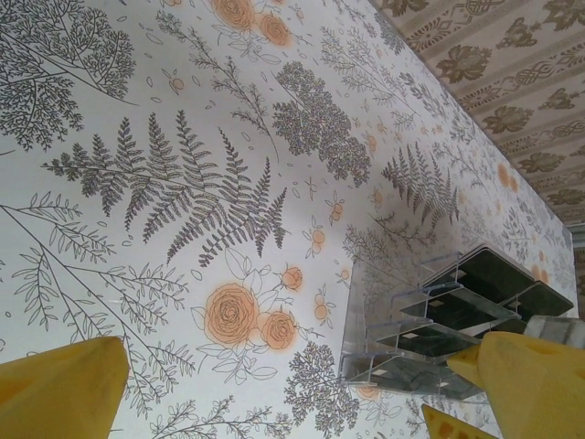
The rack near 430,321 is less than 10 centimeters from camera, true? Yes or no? no
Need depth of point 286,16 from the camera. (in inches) 12.6 inches
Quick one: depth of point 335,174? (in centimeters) 32.4 centimeters
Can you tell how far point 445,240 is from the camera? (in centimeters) 42.9 centimeters
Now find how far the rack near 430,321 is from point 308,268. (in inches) 3.9 inches
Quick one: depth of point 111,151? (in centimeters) 20.8 centimeters
